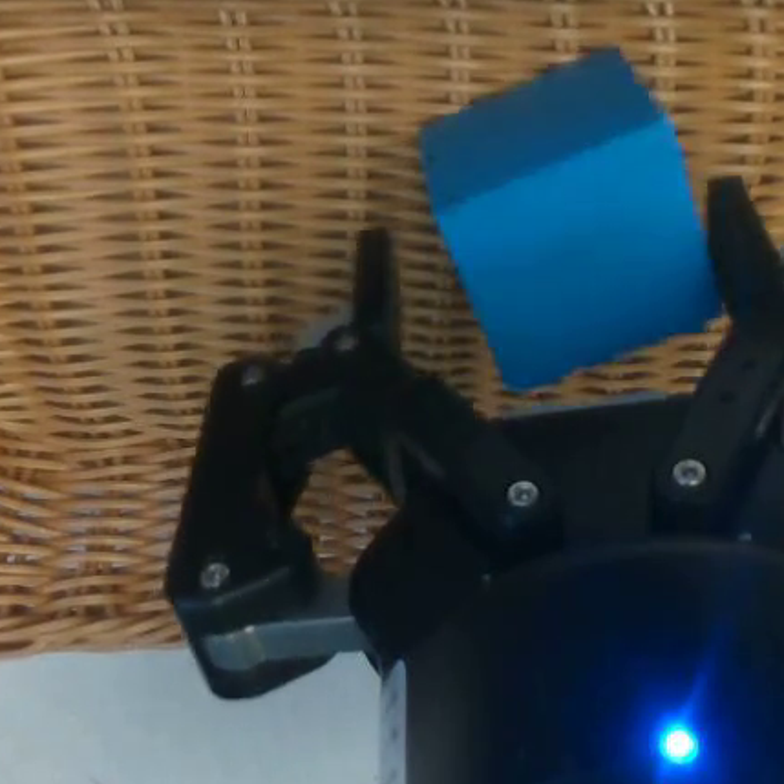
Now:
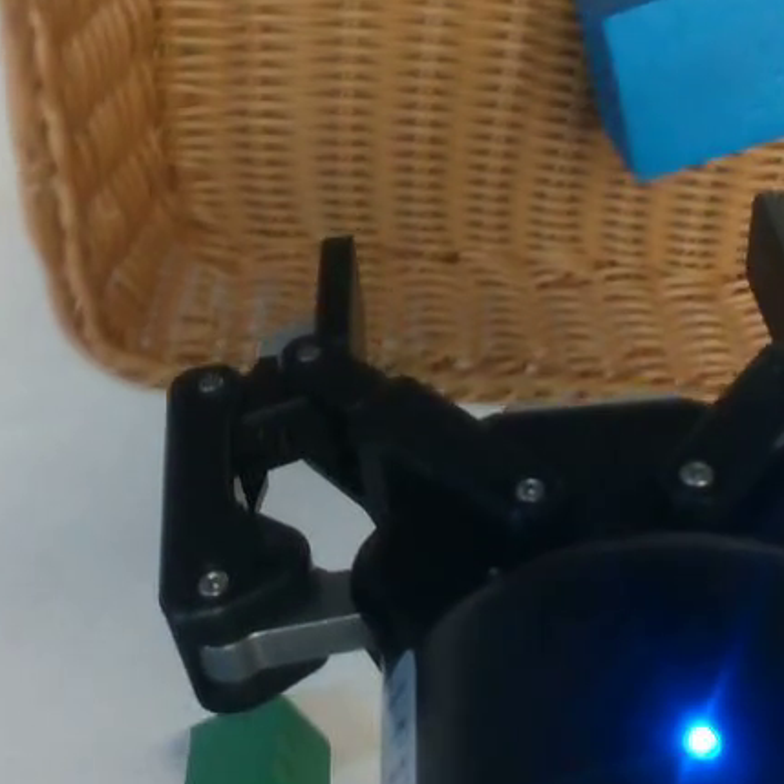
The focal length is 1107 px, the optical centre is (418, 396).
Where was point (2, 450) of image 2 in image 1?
out of view
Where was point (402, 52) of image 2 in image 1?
[216, 221]
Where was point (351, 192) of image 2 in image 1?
[180, 384]
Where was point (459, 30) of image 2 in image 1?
[285, 191]
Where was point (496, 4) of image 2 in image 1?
[327, 158]
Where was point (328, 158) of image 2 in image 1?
[144, 347]
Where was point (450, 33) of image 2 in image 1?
[273, 196]
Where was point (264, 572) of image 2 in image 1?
moved
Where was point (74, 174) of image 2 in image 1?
out of view
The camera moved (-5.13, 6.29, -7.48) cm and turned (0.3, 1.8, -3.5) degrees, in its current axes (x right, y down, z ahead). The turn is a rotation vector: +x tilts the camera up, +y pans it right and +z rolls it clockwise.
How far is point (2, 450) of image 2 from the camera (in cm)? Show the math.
Same point in image 1: out of view, so can't triangulate
Estimated depth ~ 44.4 cm
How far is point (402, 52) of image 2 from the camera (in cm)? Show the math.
Same point in image 1: (216, 221)
Lens distortion: small
Corrected for the turn = (216, 221) rotated by (-0.3, -1.8, 3.5) degrees = (191, 213)
Parallax in x = 191 - 402 = -211 px
Pixels from centre = 191 - 418 = -227 px
Depth = (focal length * move right - pixels from centre * move ahead) / parallax = (1107 * (-5.13) - (-227) * (-7.48)) / (-211) = (-5678.91 - 1697.96) / (-211) = -7376.87 / (-211) = 35.0 cm
